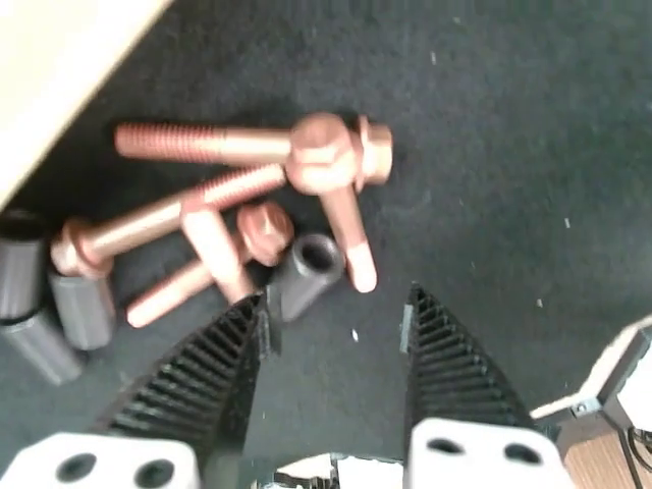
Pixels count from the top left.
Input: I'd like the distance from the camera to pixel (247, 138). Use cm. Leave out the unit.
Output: 11.4
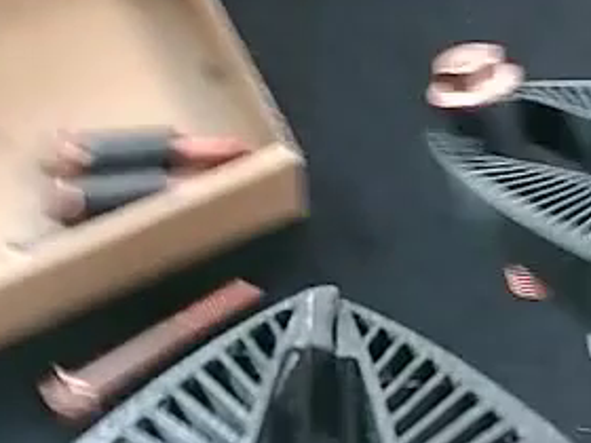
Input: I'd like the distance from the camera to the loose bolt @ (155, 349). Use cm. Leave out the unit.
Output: 34.7
